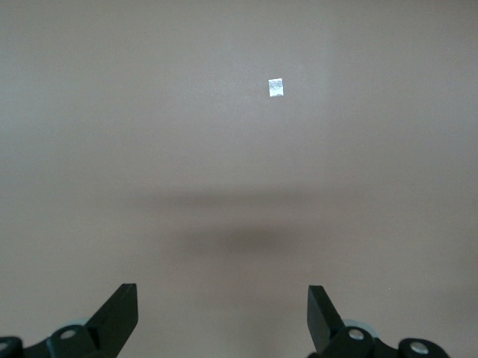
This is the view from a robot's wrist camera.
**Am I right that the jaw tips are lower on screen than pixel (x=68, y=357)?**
no

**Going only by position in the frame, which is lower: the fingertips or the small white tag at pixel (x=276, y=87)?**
the fingertips

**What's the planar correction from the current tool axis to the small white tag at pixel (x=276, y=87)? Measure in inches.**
right: 2.8 inches, up: 7.8 inches

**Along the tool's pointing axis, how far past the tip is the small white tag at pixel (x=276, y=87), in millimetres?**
about 364 millimetres

